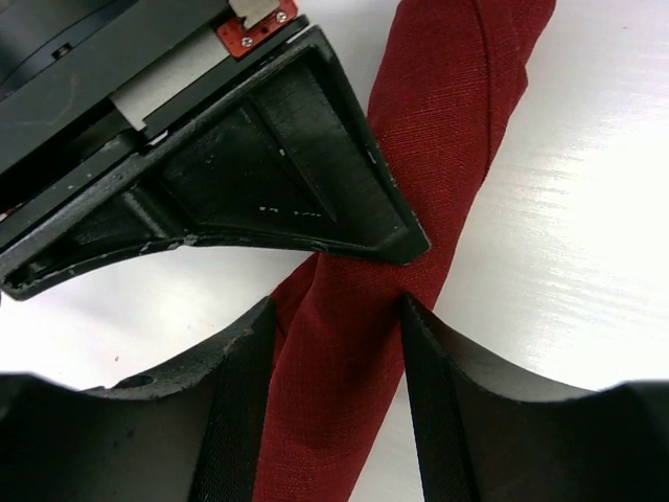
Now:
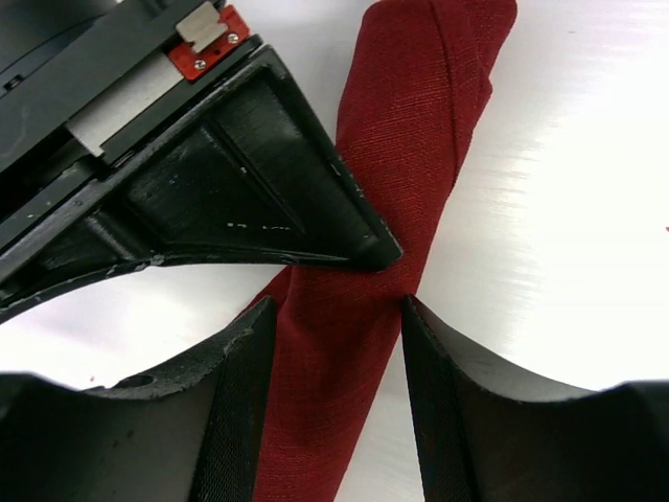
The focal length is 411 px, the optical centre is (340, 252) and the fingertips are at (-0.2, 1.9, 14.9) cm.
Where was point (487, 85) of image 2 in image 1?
[524, 77]
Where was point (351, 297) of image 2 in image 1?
[378, 289]
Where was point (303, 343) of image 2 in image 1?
[327, 334]
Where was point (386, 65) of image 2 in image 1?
[423, 55]
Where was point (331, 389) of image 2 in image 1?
[358, 378]
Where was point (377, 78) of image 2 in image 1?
[413, 68]
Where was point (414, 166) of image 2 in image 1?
[447, 158]
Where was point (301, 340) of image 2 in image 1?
[325, 331]
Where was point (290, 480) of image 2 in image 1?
[310, 472]
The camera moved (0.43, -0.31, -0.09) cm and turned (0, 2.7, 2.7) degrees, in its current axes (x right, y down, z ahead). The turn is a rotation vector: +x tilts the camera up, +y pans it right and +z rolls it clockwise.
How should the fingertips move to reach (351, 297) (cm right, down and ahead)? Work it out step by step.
In image 1: (378, 289)
Lens distortion: small
With the camera's turn undone = (378, 289) rotated by (0, -2.7, -2.7) degrees = (360, 288)
Shift in x = 360 − 351 = 9 px, too small to triangulate
Estimated depth ≈ 14.9 cm
Right of the camera = (x − centre x) × depth ÷ focal length = (351 − 340) × 14.9 ÷ 411 = 0.4 cm
Down from the camera = (y − centre y) × depth ÷ focal length = (297 − 252) × 14.9 ÷ 411 = 1.6 cm
From the fingertips = (right, down, depth) − fingertips = (0.4, 1.6, 14.9) − (-0.2, 1.9, 14.9) = (0.6, -0.3, 0.0) cm
Would closing now pinch that exact spot? yes
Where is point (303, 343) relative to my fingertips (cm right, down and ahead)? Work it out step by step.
In image 1: (327, 334)
Lens distortion: small
With the camera's turn undone = (327, 334) rotated by (0, -2.7, -2.7) degrees = (311, 335)
Shift in x = 311 − 303 = 8 px, too small to triangulate
Estimated depth ≈ 15.4 cm
Right of the camera = (x − centre x) × depth ÷ focal length = (303 − 340) × 15.4 ÷ 411 = -1.4 cm
Down from the camera = (y − centre y) × depth ÷ focal length = (343 − 252) × 15.4 ÷ 411 = 3.4 cm
From the fingertips = (right, down, depth) − fingertips = (-1.4, 3.4, 15.4) − (-0.2, 1.9, 14.9) = (-1.2, 1.5, 0.5) cm
Would closing now pinch that exact spot? maybe
